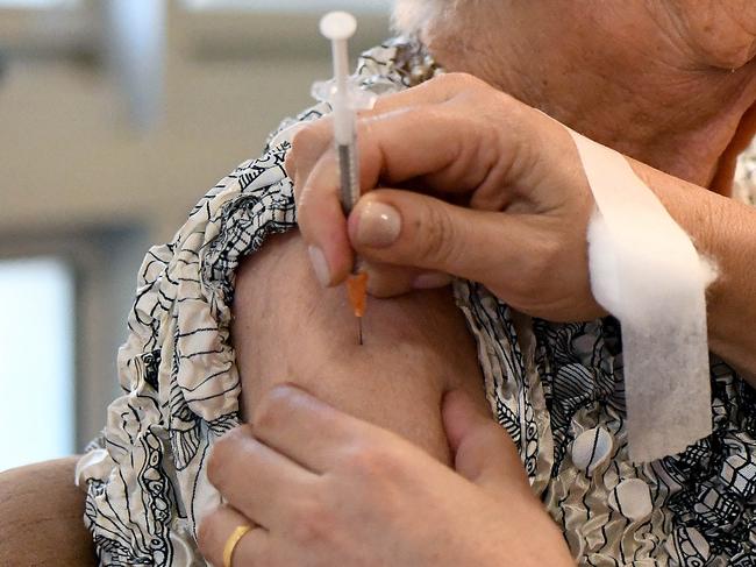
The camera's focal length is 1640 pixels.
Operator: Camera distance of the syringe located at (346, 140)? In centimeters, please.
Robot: 54.9
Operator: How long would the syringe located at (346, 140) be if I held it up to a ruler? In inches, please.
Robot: 4.3
